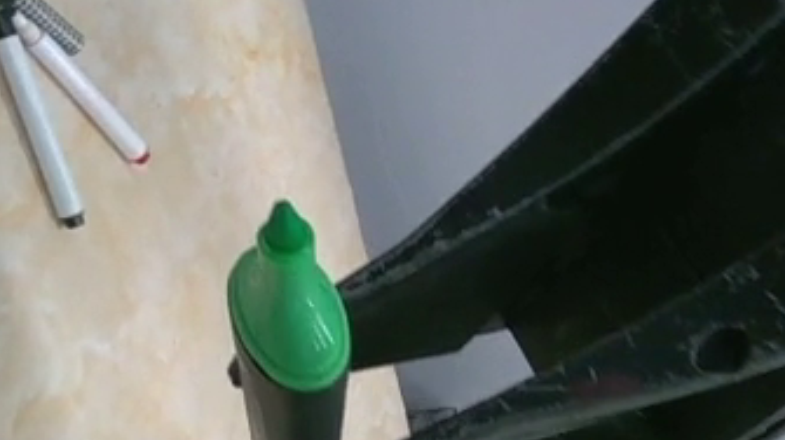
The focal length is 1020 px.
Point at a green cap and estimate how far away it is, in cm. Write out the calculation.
Pixel: (287, 310)
Edge pixels: (232, 325), (331, 282)
Span in the image = √((331 - 232)² + (325 - 282)²) = 108 px
Real span ≈ 1.6 cm
Distance from the camera = focal length × real span / span in the image = 1020 × 1.6 / 108 = 15.1 cm
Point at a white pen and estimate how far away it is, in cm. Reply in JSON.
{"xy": [45, 50], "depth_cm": 37.2}
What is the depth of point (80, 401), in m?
0.383
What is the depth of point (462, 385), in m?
0.734
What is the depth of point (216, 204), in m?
0.483
